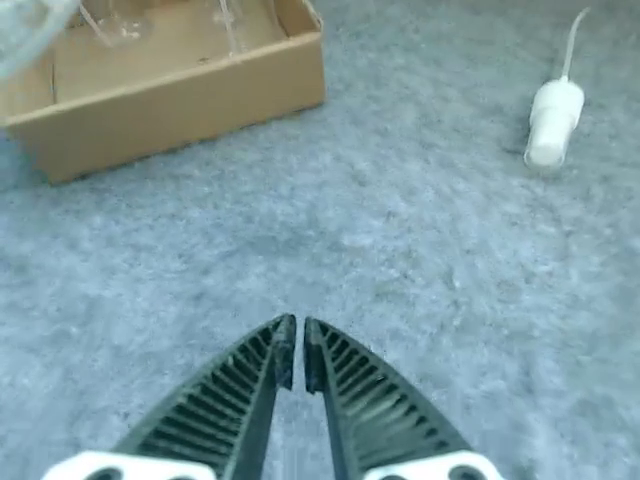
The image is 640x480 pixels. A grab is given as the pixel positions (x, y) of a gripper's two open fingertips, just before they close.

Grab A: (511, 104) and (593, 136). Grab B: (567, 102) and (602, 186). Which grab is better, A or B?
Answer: A

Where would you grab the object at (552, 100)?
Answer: [[503, 123], [596, 143]]

